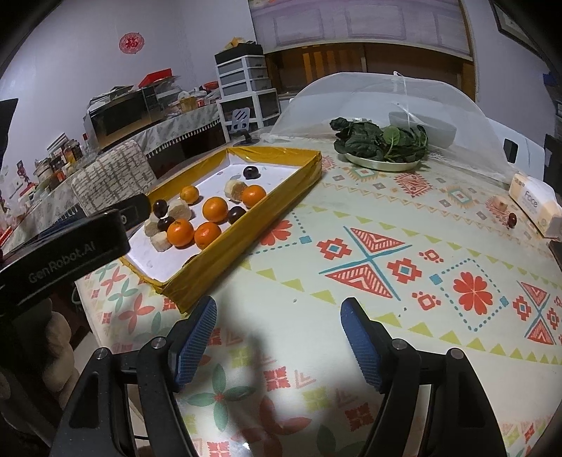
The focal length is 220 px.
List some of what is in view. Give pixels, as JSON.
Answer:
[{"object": "tissue pack", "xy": [534, 204]}, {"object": "white mesh food cover", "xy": [404, 102]}, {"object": "small dark red fruit", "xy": [512, 219]}]

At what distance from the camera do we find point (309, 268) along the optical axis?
0.21m

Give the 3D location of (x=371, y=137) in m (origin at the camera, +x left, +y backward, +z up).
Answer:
(-0.173, -0.336, 0.194)

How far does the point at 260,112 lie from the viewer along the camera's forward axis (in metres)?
1.33

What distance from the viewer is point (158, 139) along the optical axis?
1145 millimetres

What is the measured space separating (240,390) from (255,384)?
0.042ft

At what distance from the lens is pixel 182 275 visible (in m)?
0.17

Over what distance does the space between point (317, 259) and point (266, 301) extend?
0.222 ft

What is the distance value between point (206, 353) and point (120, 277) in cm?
18.7

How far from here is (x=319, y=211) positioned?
279 millimetres

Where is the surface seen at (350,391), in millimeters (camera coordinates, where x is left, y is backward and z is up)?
(-51, -118, -104)

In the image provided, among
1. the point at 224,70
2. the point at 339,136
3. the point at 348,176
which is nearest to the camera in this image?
the point at 348,176

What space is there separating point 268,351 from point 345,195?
23.7cm

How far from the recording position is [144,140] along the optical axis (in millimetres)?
1056

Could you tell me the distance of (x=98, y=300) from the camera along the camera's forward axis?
21.3 cm

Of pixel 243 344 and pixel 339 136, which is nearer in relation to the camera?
pixel 243 344

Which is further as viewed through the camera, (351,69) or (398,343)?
(351,69)

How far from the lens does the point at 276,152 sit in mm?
387
